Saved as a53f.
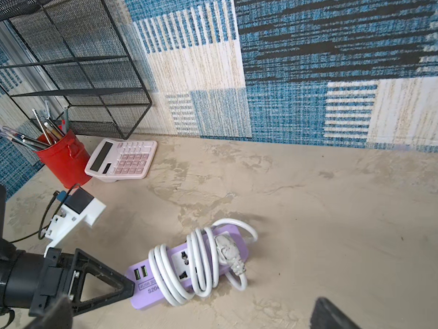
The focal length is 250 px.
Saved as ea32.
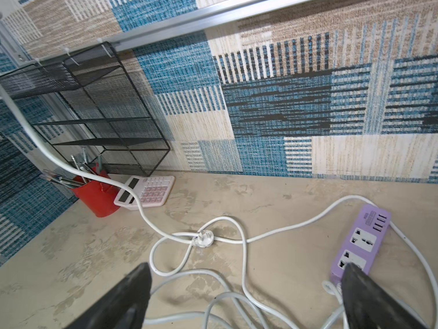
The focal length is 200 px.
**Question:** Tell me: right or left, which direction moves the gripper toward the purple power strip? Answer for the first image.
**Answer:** left

